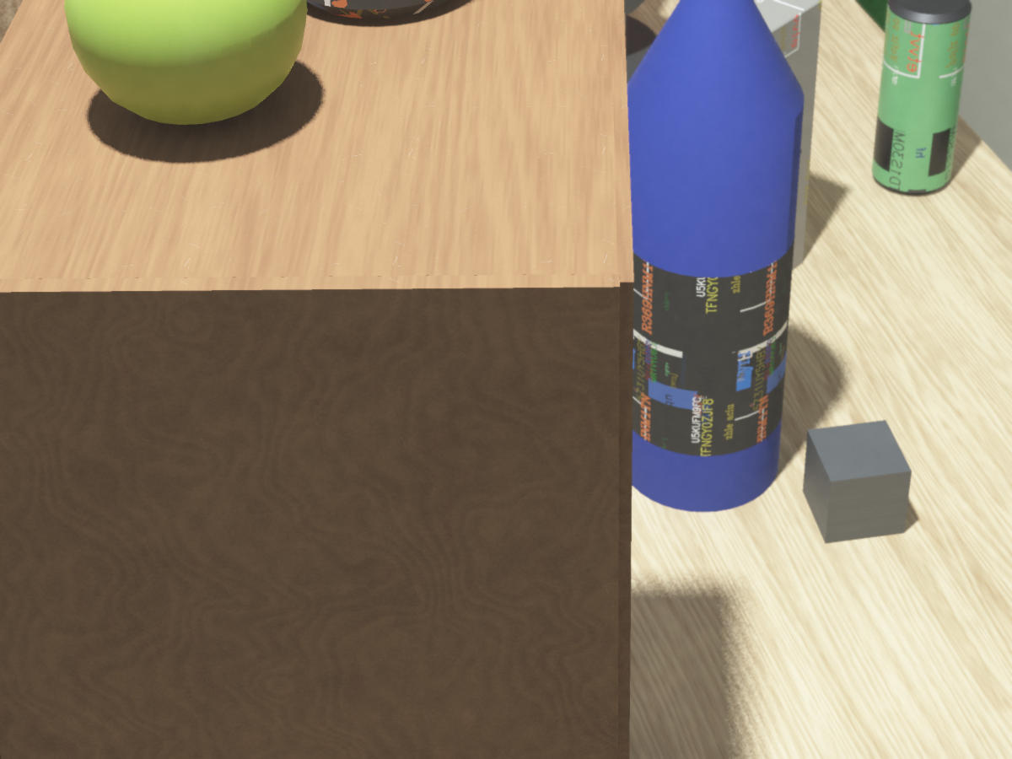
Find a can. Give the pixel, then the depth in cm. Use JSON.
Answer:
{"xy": [920, 94], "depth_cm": 123.5}

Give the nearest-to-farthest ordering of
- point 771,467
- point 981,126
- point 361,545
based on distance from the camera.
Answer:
point 361,545, point 771,467, point 981,126

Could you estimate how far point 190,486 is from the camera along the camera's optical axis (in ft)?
1.673

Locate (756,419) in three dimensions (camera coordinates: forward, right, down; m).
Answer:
(1.009, 0.132, 0.021)

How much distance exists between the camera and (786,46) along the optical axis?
1104mm

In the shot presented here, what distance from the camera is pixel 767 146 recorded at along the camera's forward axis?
35.67 inches

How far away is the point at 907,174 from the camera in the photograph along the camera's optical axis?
50.11 inches

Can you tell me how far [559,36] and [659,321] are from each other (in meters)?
0.411

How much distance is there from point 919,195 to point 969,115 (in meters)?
1.167

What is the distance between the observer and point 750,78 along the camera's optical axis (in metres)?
0.895

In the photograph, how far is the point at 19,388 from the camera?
1.612 ft

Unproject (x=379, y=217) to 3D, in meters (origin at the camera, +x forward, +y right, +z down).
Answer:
(0.496, -0.033, -0.042)

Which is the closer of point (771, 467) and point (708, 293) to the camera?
point (708, 293)

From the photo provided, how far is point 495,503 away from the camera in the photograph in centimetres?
51.0

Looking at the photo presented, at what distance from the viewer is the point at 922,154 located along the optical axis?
1262 millimetres

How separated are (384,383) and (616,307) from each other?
0.208ft

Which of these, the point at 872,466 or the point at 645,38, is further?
the point at 645,38

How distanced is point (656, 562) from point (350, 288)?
56.5 cm
